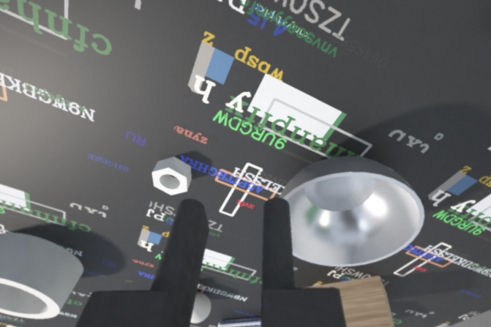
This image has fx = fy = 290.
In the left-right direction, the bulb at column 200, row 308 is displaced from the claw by 7.1 cm left.
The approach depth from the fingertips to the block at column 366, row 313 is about 5.6 cm.
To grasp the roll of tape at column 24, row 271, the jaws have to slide left.
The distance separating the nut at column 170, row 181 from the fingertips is 13.5 cm.
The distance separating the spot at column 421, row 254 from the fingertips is 24.6 cm.
